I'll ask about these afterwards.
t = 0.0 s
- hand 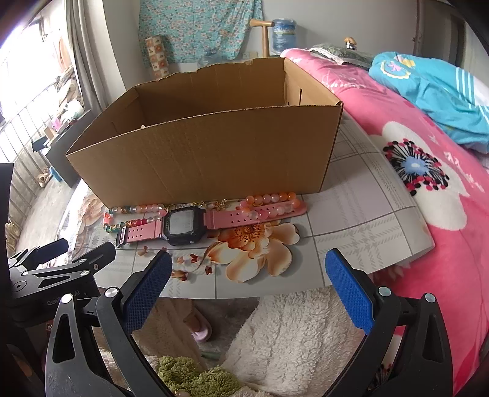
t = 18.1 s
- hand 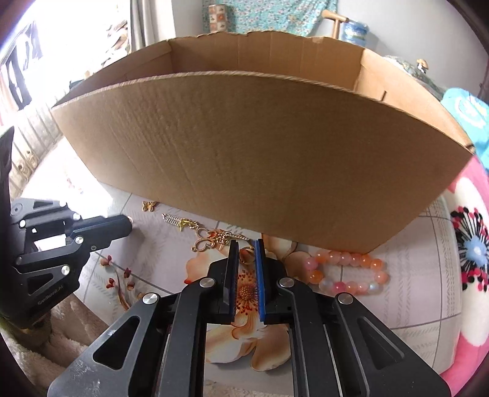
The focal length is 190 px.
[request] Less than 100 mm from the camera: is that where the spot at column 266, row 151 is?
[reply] yes
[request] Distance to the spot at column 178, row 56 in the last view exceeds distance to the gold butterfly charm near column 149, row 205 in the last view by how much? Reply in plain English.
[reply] The gap is 63 mm.
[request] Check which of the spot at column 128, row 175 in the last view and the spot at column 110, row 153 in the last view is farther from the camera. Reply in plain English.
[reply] The spot at column 128, row 175 in the last view lies farther out.
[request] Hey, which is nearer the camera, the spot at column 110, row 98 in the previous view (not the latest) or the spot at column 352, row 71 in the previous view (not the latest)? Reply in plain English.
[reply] The spot at column 352, row 71 in the previous view (not the latest) is nearer the lens.
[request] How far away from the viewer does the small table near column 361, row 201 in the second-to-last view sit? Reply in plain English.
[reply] I'd say 241 mm.
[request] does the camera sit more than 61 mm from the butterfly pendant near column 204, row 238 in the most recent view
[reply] yes
